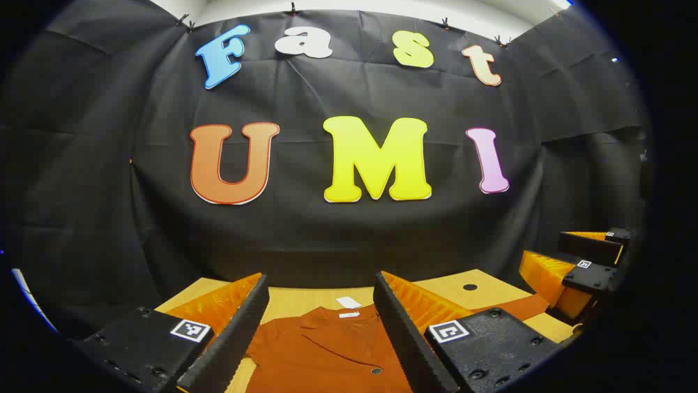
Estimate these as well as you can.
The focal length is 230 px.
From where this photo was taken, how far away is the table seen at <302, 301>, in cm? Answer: 59.9cm.
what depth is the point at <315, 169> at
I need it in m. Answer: 0.654m.
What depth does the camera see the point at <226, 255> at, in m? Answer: 0.638m.
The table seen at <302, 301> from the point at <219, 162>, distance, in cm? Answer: 55.7cm.
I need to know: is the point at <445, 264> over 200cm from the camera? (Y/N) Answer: N.
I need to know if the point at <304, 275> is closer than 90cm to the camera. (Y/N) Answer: Y.
